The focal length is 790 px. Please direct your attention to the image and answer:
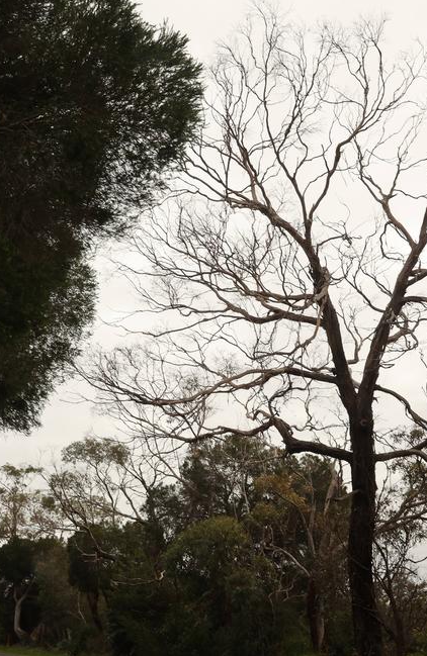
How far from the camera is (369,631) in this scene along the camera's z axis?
59.7ft

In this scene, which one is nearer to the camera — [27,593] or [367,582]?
[367,582]

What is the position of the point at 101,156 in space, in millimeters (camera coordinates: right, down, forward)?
(-1389, -2127, 9946)

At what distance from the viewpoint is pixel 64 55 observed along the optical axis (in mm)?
9422

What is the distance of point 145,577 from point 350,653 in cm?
914

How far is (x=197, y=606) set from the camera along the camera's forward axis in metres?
26.1

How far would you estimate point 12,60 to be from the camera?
30.5 feet

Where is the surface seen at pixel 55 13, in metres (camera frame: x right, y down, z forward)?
(-1.84, -3.65, 9.39)

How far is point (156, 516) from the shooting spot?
30.3 meters

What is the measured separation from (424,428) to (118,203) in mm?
11406

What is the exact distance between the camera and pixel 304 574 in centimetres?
2517

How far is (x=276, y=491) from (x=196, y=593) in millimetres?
4351

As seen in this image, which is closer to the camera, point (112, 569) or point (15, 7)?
point (15, 7)

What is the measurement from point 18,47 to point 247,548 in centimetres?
1881

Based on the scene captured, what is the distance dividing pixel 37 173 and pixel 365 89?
1232 centimetres

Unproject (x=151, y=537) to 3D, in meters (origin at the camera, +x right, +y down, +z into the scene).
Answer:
(-2.41, 8.11, 30.30)

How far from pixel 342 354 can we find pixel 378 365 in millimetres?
1009

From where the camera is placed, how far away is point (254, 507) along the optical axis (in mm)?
26836

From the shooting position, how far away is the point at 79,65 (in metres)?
9.50

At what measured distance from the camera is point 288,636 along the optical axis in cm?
2330

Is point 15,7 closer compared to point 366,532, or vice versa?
point 15,7

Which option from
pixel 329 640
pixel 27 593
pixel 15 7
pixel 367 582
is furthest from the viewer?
pixel 27 593

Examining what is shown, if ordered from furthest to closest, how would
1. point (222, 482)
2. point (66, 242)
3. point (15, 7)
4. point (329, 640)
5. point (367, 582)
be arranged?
point (222, 482) → point (329, 640) → point (367, 582) → point (66, 242) → point (15, 7)
